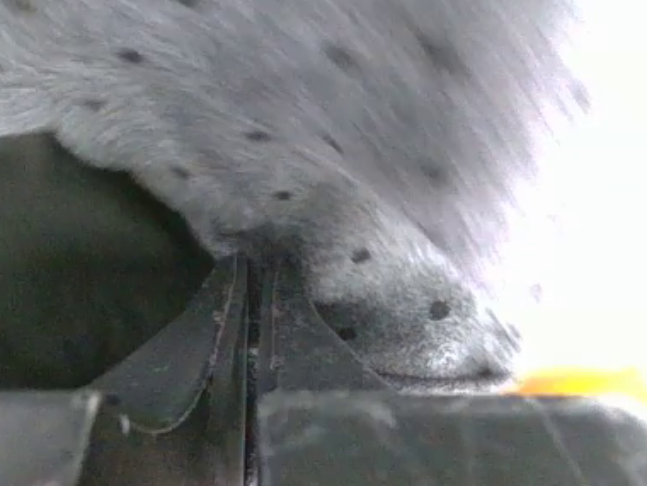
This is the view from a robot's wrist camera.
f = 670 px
the point at (x=385, y=348) depth ... 14.4 centimetres
d(the point at (x=336, y=62), the point at (x=157, y=63)) ... 3.0 centimetres
Euclidean the point at (x=278, y=355)–the point at (x=91, y=57) ... 6.0 centimetres
sensor-to-point at (x=128, y=75) distance ... 11.2 centimetres
estimated 3D distance, the point at (x=176, y=123) to the point at (x=385, y=348) ... 6.4 centimetres
the point at (x=336, y=62) depth value ... 10.5 centimetres
